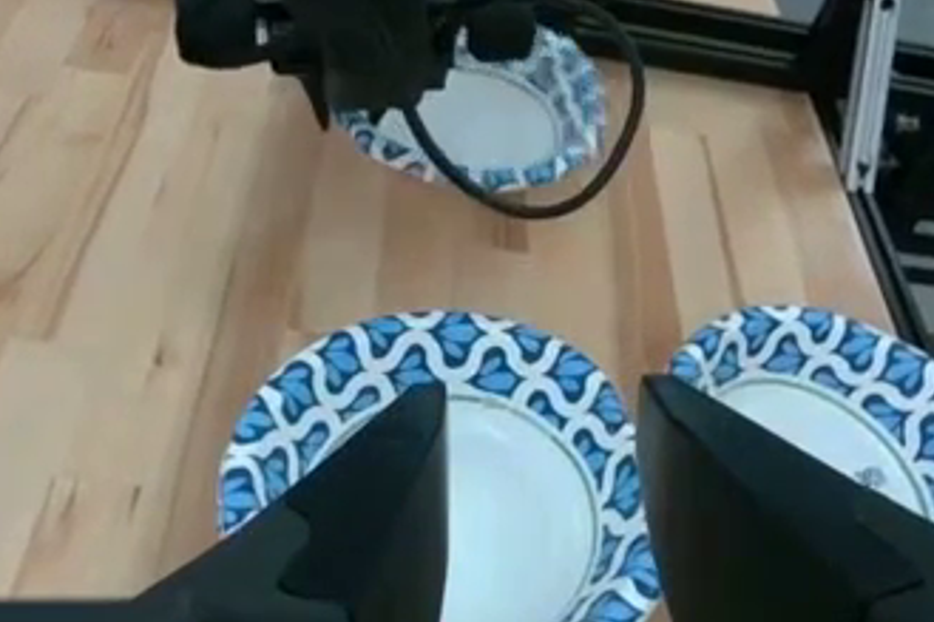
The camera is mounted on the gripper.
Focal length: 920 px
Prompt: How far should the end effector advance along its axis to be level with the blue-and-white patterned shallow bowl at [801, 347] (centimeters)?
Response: 35.7

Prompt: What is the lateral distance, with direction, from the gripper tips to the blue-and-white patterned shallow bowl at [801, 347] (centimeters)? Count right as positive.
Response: 17.7

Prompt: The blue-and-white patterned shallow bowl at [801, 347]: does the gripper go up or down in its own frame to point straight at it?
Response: down

